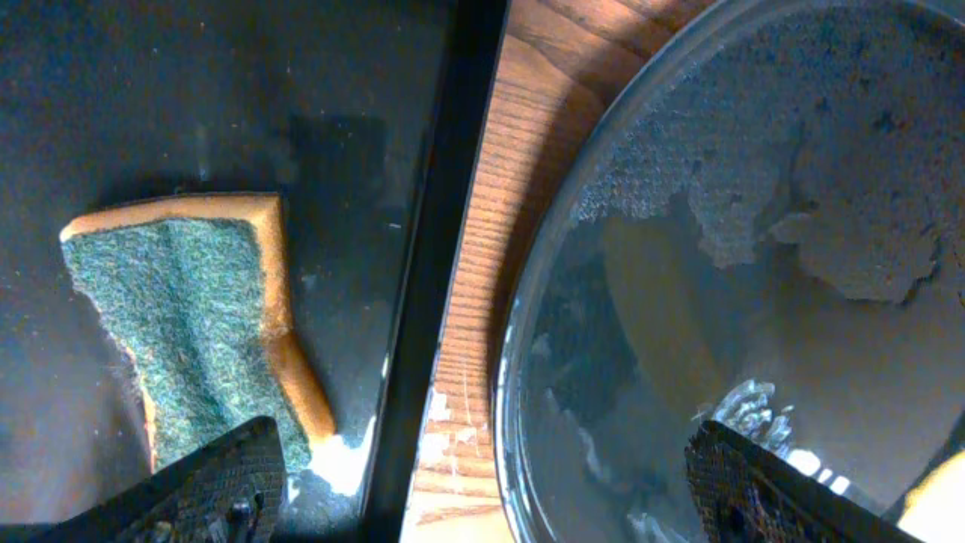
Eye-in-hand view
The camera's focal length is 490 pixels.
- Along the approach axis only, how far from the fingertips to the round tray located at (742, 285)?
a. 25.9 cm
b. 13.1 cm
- b
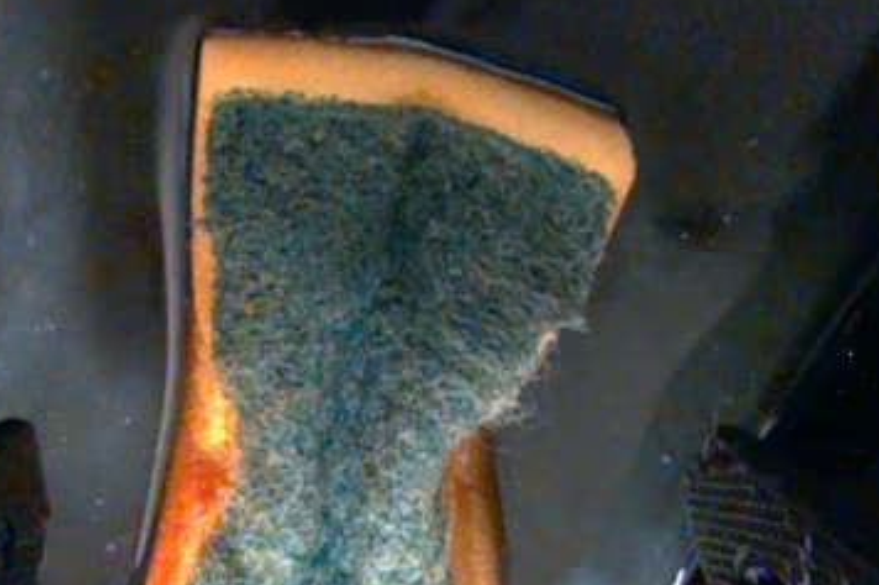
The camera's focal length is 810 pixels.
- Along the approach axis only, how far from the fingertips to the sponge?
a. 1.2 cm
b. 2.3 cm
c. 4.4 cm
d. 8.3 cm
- a
